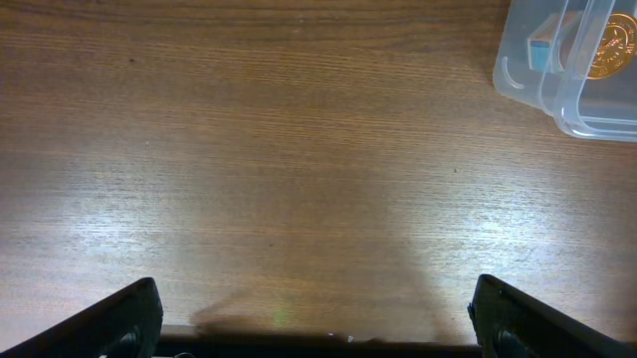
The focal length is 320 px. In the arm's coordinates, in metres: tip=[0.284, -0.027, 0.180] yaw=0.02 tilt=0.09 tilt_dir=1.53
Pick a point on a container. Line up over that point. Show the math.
Container: at (510, 82)
Where the gripper would land: (317, 138)
Offset right in the picture ≈ 0.144 m
Offset up in the picture ≈ 0.049 m
Picture right, in the arm's axes = (cos(yaw), sin(yaw)) = (cos(0.02), sin(0.02)) = (1.000, 0.020)
Picture up, in the arm's axes = (-sin(yaw), cos(yaw)) = (-0.020, 1.000)
Move = offset right * picture right + offset up * picture up = 0.144 * (1.000, 0.020) + 0.049 * (-0.020, 1.000) = (0.143, 0.052) m
Goal = tip + move = (0.284, -0.027) + (0.143, 0.052) = (0.427, 0.025) m
Length of the move = sqrt(0.143^2 + 0.052^2) = 0.152 m
Lined up before moving (within 0.02 m)? 0.152 >= 0.02, so no
